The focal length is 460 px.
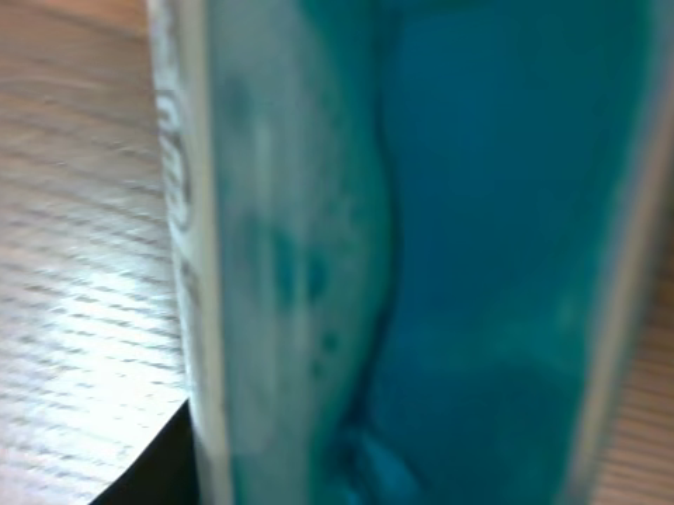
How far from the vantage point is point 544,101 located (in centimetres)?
8.8

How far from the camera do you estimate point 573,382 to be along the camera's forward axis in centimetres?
10.4

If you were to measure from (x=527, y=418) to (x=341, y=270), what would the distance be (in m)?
0.054

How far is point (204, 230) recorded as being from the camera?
8.2cm

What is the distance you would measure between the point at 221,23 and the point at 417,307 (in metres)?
0.063

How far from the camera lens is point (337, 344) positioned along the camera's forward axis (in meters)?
0.091

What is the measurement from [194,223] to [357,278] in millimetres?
32

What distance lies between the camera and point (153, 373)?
0.090 m

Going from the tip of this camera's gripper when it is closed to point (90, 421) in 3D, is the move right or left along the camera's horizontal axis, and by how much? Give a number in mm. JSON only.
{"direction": "left", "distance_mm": 45}

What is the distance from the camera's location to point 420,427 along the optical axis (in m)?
0.099

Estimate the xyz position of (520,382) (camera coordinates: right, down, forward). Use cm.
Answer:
(3.9, 2.8, 9.9)

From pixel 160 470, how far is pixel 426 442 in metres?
0.057

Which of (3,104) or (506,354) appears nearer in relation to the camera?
(3,104)

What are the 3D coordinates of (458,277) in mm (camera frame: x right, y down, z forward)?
(24, 5, 92)

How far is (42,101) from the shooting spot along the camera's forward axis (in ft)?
0.244

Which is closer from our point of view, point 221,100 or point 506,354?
point 221,100

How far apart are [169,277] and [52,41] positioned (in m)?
0.045

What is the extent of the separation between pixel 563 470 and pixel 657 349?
0.035 meters

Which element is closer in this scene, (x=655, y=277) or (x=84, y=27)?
(x=84, y=27)

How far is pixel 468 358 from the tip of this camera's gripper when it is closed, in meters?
0.035

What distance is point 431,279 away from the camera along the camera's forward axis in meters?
0.092

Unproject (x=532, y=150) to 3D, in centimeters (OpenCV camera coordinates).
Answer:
(3.7, -2.0, 8.9)

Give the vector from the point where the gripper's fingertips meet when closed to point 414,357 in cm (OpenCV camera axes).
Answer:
(2.2, -1.3, 0.1)

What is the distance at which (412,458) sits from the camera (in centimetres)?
9.9
